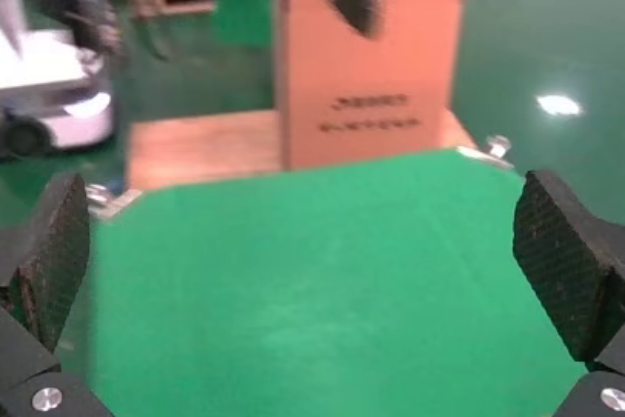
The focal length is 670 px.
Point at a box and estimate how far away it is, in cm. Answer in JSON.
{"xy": [365, 86], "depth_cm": 160.9}
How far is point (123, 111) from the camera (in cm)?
257.1
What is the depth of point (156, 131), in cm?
233.4
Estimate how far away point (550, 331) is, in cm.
72.3
